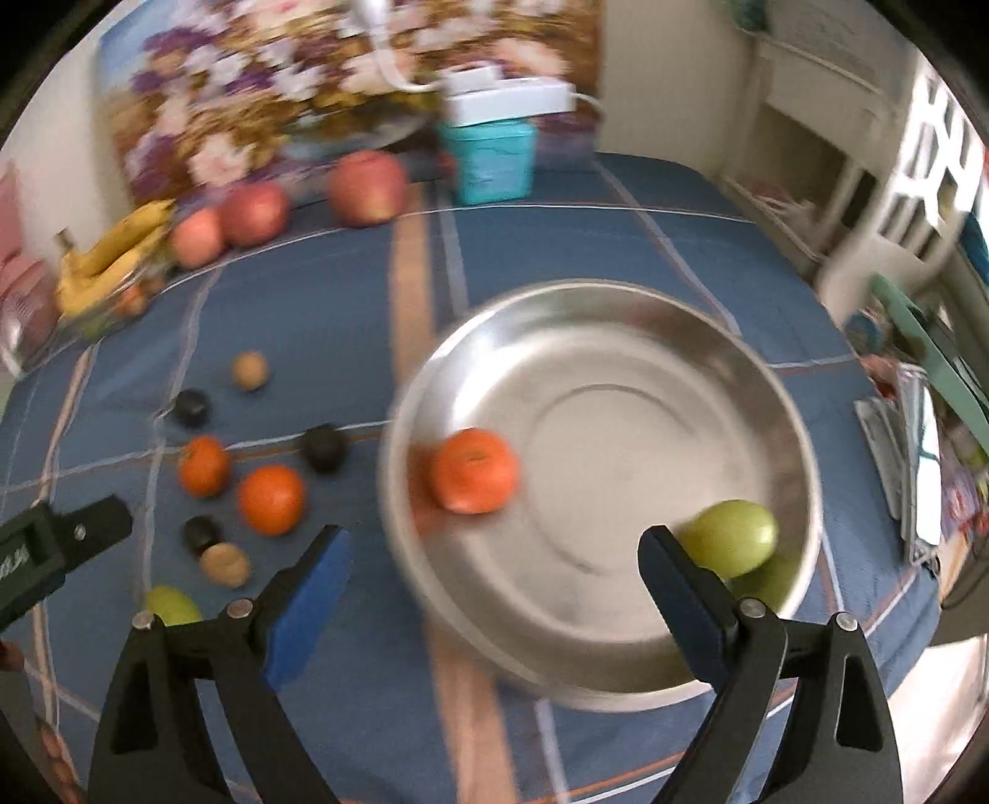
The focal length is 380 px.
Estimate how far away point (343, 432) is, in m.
0.213
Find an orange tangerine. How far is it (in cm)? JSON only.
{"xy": [473, 472], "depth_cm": 18.5}
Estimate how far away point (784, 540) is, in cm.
16.0
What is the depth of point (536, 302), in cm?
24.5
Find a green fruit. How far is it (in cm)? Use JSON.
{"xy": [736, 537], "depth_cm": 15.3}
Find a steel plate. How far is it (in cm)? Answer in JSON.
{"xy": [619, 347], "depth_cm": 25.5}
